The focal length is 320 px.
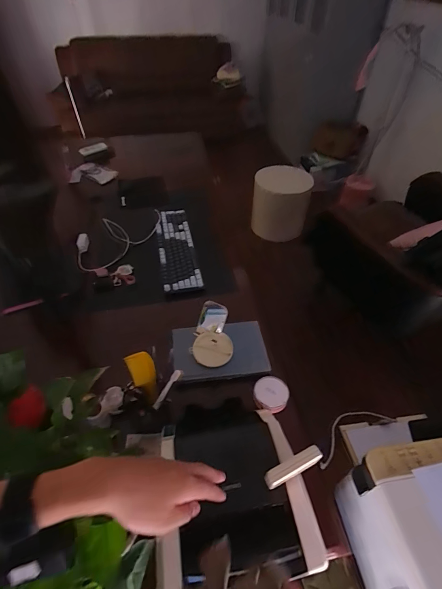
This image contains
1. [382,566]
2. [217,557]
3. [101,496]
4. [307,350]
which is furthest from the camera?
[307,350]

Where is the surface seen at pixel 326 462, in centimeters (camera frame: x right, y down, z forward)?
(24.8, 39.8, 74.3)

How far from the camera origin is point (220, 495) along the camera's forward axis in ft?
1.32

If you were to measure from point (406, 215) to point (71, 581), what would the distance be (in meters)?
1.92

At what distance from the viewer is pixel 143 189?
1269 mm

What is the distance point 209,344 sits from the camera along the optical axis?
0.78 meters

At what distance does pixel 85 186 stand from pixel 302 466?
1.34 m

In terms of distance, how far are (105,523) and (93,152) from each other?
1525 millimetres

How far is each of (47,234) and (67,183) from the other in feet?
0.79

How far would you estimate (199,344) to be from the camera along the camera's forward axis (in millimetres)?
784

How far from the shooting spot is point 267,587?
34.8 cm

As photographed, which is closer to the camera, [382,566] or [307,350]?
[382,566]

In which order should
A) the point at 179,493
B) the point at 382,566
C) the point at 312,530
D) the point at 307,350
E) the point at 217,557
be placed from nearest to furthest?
the point at 179,493 → the point at 217,557 → the point at 312,530 → the point at 382,566 → the point at 307,350

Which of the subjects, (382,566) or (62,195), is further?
(62,195)

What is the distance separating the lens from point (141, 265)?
1059 mm

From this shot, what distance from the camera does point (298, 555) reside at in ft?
1.40

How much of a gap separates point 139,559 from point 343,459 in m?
0.55

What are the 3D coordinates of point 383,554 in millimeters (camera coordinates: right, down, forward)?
(264, 423, 513)

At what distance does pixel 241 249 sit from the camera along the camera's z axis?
185.5 centimetres

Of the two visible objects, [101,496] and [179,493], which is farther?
[179,493]

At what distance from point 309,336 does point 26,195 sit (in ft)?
4.70

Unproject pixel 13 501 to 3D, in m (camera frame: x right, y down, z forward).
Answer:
(-0.186, 0.185, 0.283)

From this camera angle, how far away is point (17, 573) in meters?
0.29
